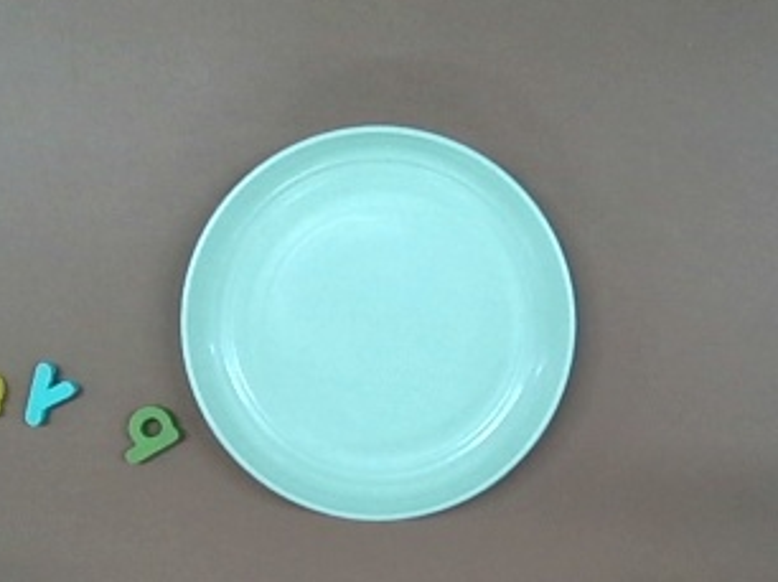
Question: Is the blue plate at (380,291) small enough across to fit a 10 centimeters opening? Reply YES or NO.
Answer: NO.

